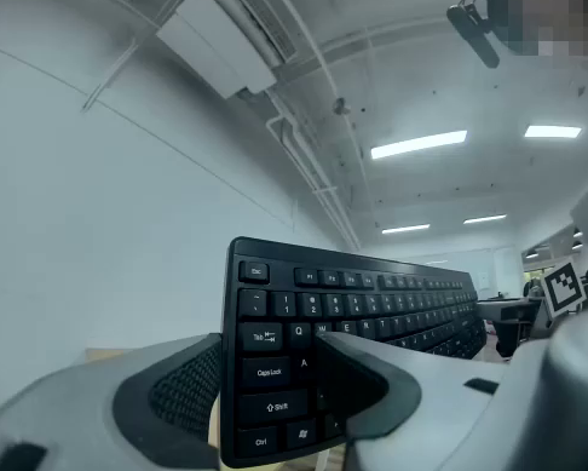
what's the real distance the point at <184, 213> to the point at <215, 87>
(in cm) 124.5
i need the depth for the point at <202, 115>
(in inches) 56.7
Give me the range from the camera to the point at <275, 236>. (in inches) 91.1
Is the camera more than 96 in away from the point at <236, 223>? Nope.
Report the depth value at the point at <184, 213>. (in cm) 119.3
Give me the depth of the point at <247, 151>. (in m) 2.017
